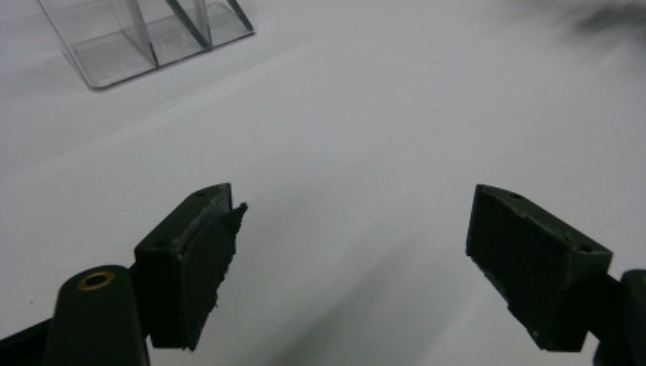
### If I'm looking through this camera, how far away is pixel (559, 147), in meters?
Approx. 0.222 m

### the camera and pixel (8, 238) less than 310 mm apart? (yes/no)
Yes

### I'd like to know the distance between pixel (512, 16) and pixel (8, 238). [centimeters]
Approx. 42.0 cm

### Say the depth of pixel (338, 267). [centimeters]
Approx. 15.7 cm

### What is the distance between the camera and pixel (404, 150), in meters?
Approx. 0.206 m

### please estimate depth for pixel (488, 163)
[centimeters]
Approx. 20.6 cm

